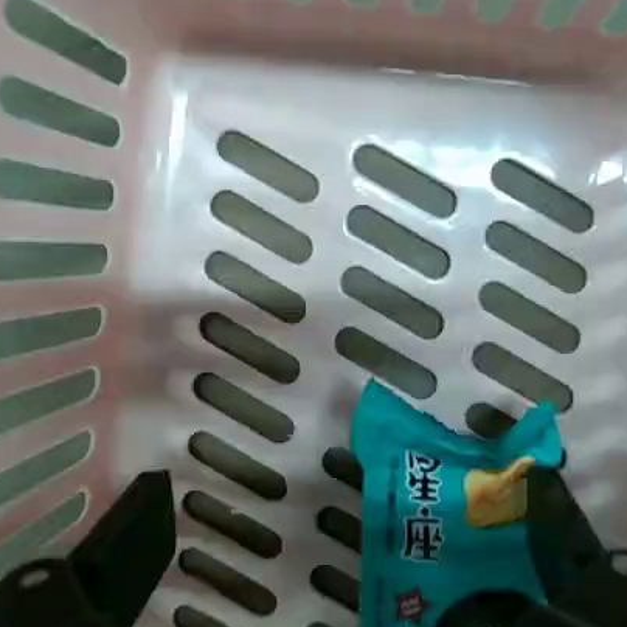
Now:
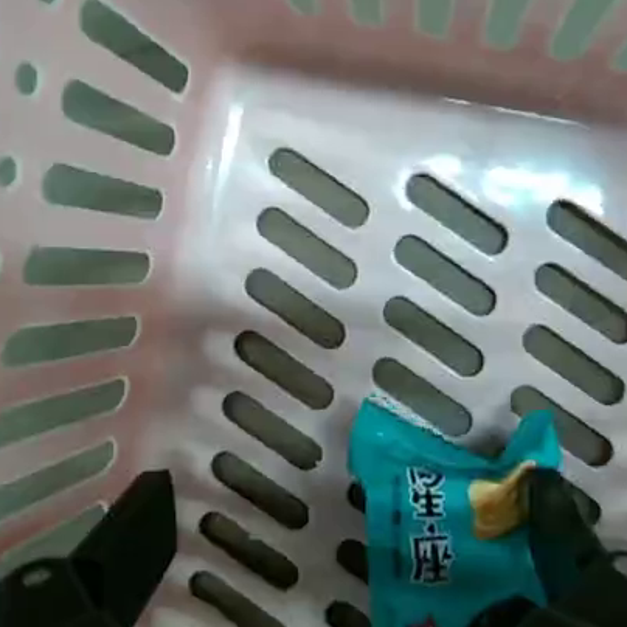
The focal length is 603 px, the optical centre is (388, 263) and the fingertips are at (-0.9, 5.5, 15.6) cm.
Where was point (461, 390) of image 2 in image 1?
[424, 353]
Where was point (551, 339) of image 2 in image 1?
[506, 294]
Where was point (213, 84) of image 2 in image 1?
[153, 73]
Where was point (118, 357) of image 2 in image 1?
[87, 348]
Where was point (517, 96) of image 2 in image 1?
[455, 61]
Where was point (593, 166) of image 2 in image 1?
[534, 125]
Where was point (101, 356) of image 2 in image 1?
[70, 347]
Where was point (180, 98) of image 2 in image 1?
[121, 89]
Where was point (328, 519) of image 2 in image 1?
[306, 488]
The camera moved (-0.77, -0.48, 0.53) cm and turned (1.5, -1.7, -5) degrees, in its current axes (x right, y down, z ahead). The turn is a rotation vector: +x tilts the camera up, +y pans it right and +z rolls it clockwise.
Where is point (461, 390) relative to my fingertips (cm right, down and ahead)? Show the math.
In image 1: (424, 353)
Lens distortion: small
With the camera's turn undone = (424, 353) rotated by (-1.5, 1.7, 5) degrees = (433, 373)
Parallax in x = 433 - 461 = -28 px
Pixels from centre = 433 - 388 = 45 px
Depth = (focal length · move right - pixels from centre · move ahead) / parallax = (603 · (-0.77) - 45 · 0.53) / (-28) = (-464.31 - 23.85) / (-28) = -488.16 / (-28) = 17.4 cm
Right of the camera = (x - centre x) · depth / focal length = (461 - 388) · 17.4 / 603 = 2.1 cm
Down from the camera = (y - centre y) · depth / focal length = (390 - 263) · 17.4 / 603 = 3.7 cm
Offset = (right, down, depth) - fingertips = (2.1, 3.7, 17.4) - (-0.9, 5.5, 15.6) = (3.0, -1.8, 1.8) cm
Between the fingers? no
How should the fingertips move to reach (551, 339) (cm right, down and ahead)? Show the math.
In image 1: (506, 294)
Lens distortion: small
With the camera's turn undone = (506, 294) rotated by (-1.5, 1.7, 5) degrees = (521, 321)
Parallax in x = 521 - 551 = -30 px
Pixels from centre = 521 - 388 = 133 px
Depth = (focal length · move right - pixels from centre · move ahead) / parallax = (603 · (-0.77) - 133 · 0.53) / (-30) = (-464.31 - 70.49) / (-30) = -534.8 / (-30) = 17.8 cm
Right of the camera = (x - centre x) · depth / focal length = (551 - 388) · 17.8 / 603 = 4.8 cm
Down from the camera = (y - centre y) · depth / focal length = (339 - 263) · 17.8 / 603 = 2.2 cm
Offset = (right, down, depth) - fingertips = (4.8, 2.2, 17.8) - (-0.9, 5.5, 15.6) = (5.7, -3.3, 2.2) cm
Between the fingers? no
